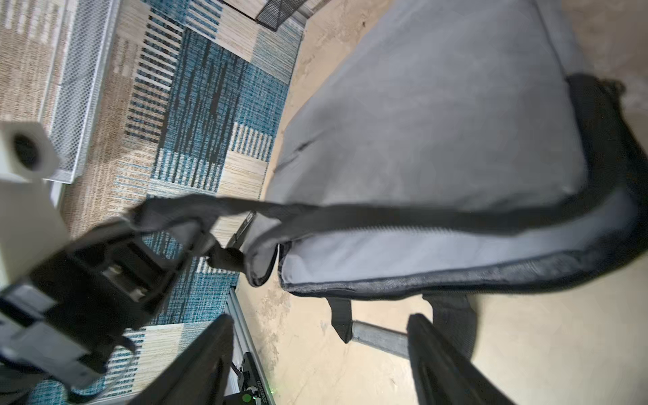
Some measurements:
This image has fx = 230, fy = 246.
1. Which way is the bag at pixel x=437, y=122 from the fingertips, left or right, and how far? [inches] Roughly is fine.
4 inches right to line up with the bag at pixel x=437, y=122.
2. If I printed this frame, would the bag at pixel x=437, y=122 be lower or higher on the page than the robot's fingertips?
In the frame, the bag at pixel x=437, y=122 appears higher than the robot's fingertips.
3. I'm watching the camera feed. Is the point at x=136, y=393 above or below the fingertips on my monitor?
The point at x=136, y=393 appears below the fingertips in the photo.
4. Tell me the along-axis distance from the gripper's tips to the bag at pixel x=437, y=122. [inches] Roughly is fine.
Roughly 5 inches ahead of the tips.
